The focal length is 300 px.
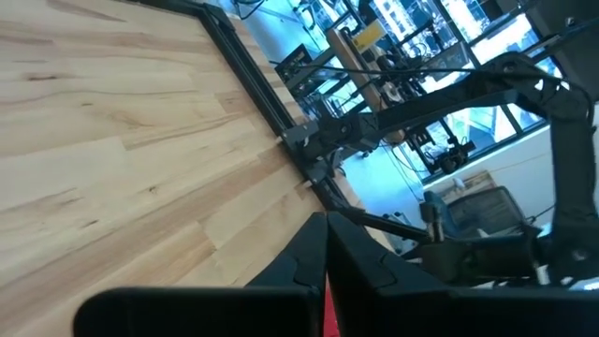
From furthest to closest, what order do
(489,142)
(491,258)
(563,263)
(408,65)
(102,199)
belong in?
(489,142), (408,65), (491,258), (563,263), (102,199)

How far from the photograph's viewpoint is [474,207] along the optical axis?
121.67 inches

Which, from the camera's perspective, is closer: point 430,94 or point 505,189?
point 430,94

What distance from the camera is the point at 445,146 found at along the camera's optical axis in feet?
5.914

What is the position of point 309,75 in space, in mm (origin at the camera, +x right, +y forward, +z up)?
(49, 1890, 599)

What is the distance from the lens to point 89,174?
0.996 feet

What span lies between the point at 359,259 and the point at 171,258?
309 millimetres

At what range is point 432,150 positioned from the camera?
179.9 cm

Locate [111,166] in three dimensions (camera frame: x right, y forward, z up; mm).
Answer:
(-205, 326, 6)

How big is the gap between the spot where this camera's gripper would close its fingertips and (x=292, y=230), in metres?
0.413

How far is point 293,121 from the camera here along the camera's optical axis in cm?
69.2

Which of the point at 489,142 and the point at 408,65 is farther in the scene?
the point at 489,142

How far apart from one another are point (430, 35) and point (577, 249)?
3416 millimetres

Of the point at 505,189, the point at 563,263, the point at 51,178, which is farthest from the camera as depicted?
the point at 505,189

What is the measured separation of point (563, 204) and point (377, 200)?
8.973 ft

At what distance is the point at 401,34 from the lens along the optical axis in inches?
132.49

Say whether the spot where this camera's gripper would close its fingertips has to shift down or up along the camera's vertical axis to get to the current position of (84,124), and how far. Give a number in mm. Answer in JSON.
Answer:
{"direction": "up", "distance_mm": 69}

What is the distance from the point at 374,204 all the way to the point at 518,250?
262.0cm

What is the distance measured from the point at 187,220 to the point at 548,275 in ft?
1.488

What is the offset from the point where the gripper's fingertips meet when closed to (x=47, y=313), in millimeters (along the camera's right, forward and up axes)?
(-204, 119, -89)

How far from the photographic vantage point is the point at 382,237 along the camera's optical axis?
76.6cm

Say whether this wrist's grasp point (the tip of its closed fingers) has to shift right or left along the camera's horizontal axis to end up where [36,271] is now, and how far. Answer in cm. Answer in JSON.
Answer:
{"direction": "left", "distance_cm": 21.8}

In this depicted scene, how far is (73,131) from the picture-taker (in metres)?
0.313

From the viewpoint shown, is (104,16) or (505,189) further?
(505,189)

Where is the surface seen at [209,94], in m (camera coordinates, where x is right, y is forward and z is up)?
(-0.161, 0.528, 0.135)

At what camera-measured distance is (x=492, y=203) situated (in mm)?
3047

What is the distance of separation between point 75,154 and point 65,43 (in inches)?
6.09
